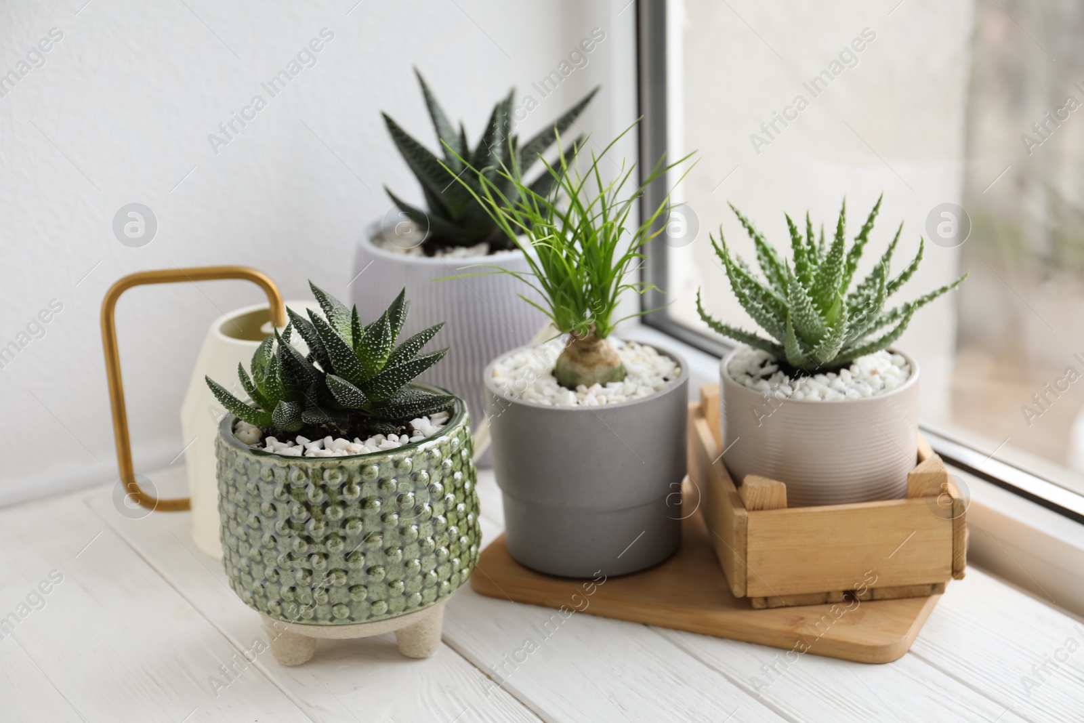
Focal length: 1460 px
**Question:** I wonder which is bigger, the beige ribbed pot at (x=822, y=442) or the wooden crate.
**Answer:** The wooden crate is physically larger.

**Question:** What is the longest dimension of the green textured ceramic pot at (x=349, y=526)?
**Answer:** Somewhere around 0.117 meters.

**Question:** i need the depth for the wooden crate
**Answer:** Around 0.717 meters.

